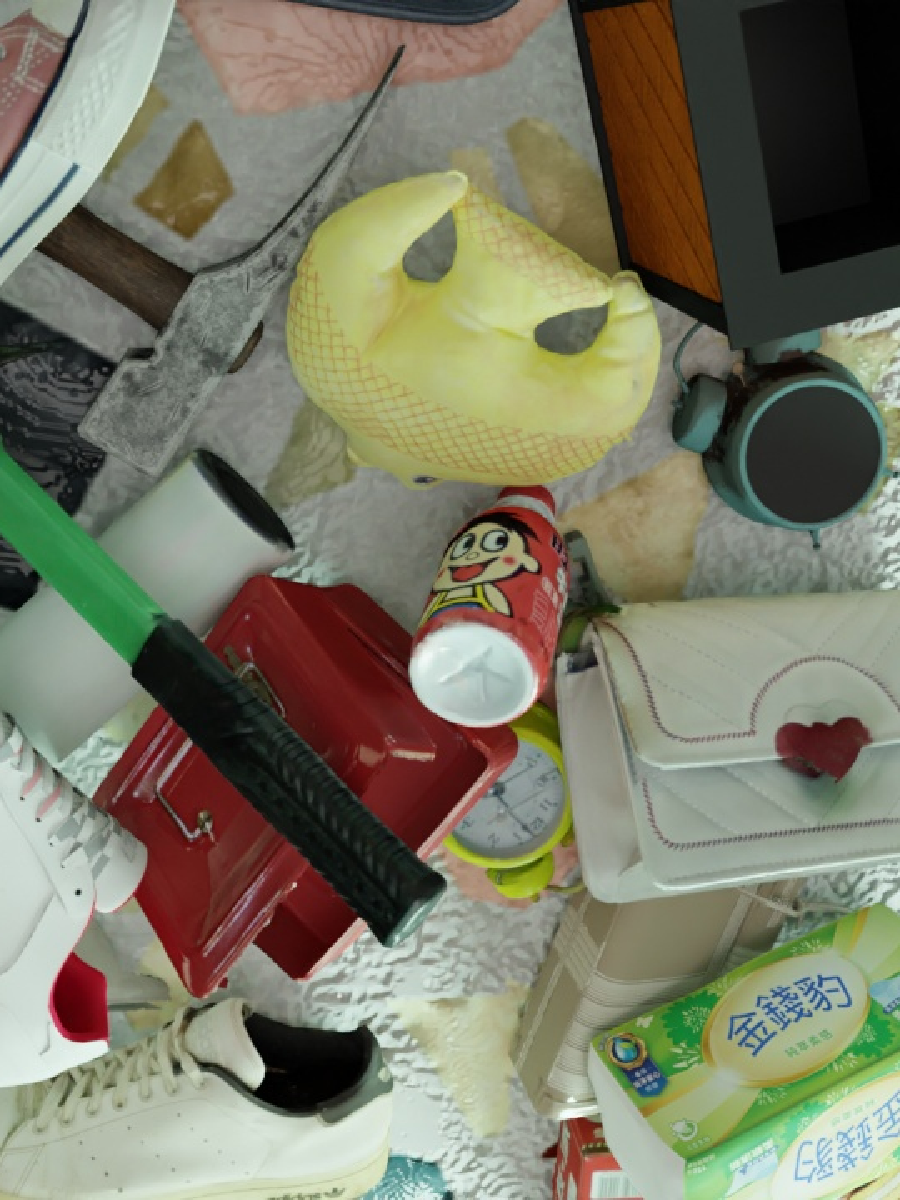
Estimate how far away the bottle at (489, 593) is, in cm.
69.5
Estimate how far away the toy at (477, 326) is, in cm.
68.4
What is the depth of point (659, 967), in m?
0.82
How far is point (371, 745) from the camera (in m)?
0.65
